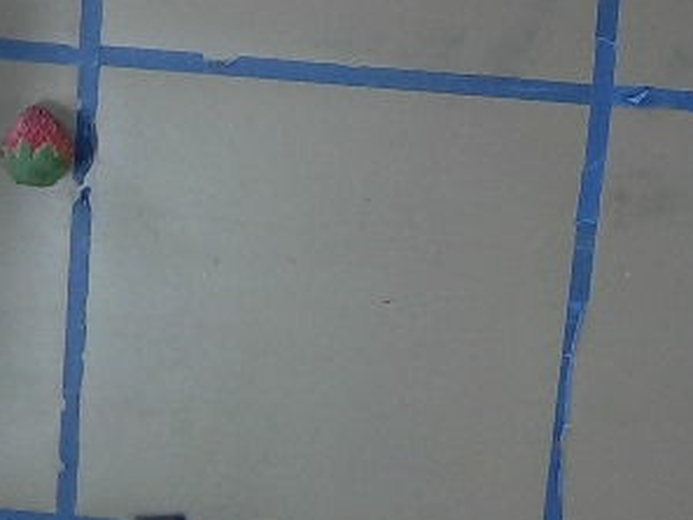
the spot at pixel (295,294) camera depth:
53.8 cm
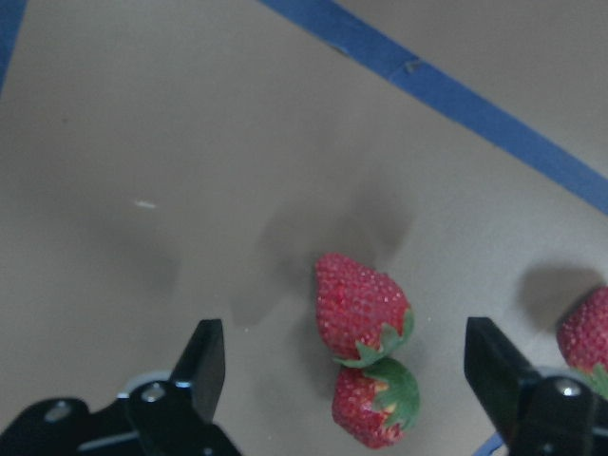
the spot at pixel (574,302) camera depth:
17.5 cm
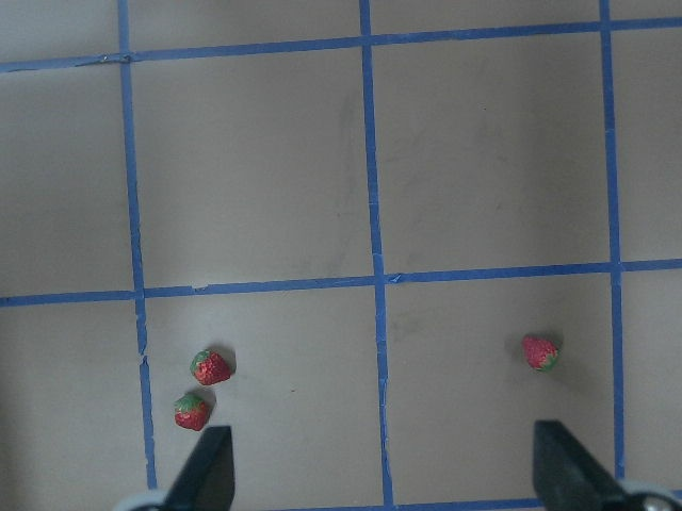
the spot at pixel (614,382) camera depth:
50.3 cm
